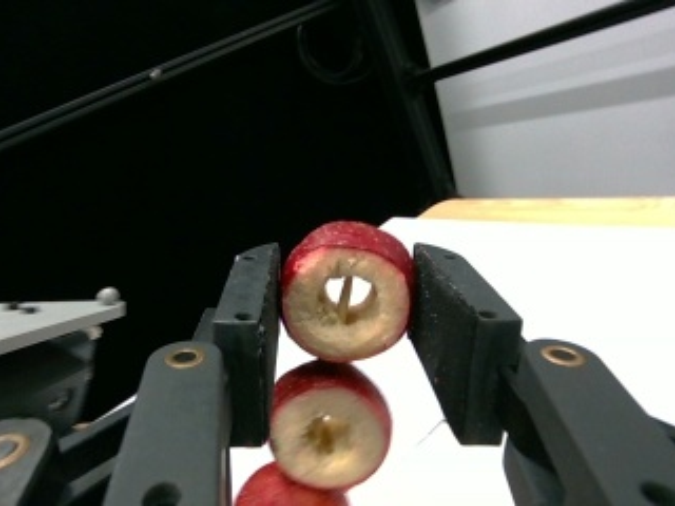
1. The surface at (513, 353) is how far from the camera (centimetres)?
roughly 7.4 cm
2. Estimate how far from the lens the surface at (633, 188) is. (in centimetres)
roughly 143.2 cm
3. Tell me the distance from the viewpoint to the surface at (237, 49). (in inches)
roughly 51.0 in
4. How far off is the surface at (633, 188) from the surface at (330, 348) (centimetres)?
roughly 162.1 cm
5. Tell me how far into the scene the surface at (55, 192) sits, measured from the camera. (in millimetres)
roughly 1105 mm
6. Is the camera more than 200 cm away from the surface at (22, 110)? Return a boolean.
false
